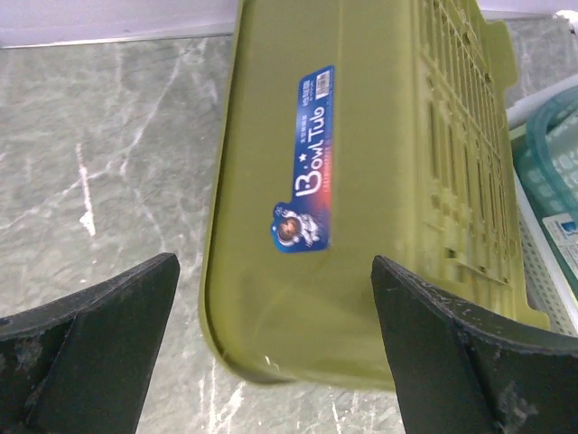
- Would the gripper's fingertips stop short of the tub near column 379, row 180 on a forward move of 70 mm?
- No
- Which way do you shift the gripper sideways to narrow the gap between it and the tub near column 379, row 180?
- Right
- Work out the camera-relative left/right, up/down and forward/back move that takes the tub near column 379, row 180 to the spot where the blue sticker near column 307, row 175 is.
- Left: 35 mm; up: 6 mm; forward: 28 mm
